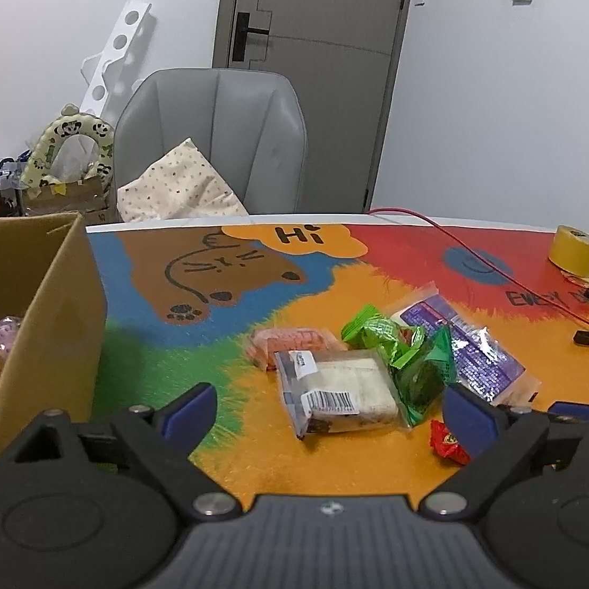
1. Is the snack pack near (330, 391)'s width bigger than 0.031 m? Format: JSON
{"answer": true}
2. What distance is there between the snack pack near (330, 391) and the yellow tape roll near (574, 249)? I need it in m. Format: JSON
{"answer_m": 0.445}
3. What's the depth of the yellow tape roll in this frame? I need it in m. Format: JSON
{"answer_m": 0.484}
